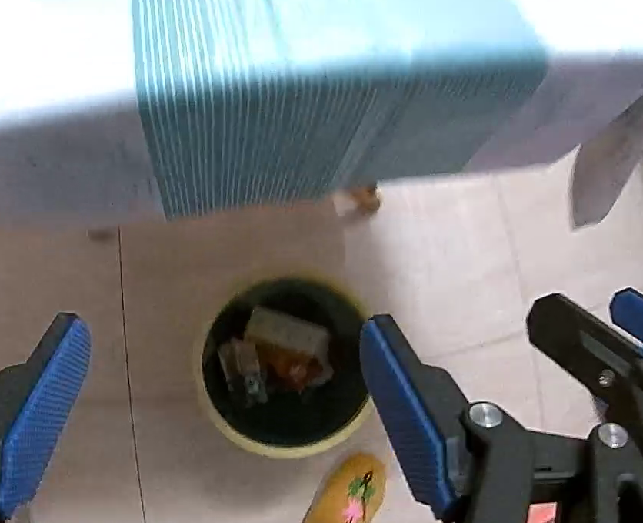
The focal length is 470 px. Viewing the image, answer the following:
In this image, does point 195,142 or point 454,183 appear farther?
point 454,183

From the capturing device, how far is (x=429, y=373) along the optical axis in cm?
10.1

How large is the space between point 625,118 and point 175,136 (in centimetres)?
40.2

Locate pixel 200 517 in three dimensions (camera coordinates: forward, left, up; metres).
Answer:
(0.775, 0.199, -0.487)

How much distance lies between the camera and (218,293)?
34.20 inches

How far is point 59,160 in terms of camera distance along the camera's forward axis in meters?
0.203

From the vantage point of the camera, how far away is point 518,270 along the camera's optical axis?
97.7 centimetres

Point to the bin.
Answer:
[284,368]

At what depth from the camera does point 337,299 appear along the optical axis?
2.186ft

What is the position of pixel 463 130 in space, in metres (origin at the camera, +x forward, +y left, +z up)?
(0.286, -0.093, 0.080)

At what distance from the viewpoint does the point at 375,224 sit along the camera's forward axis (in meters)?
0.940

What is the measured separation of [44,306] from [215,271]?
1.134ft

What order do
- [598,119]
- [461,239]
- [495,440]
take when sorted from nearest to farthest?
[495,440], [598,119], [461,239]

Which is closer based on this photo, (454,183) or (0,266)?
(0,266)

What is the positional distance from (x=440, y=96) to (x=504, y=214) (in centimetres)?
83.2

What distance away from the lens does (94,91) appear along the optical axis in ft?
0.610

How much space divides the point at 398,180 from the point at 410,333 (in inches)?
24.17

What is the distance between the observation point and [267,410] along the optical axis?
0.759 m
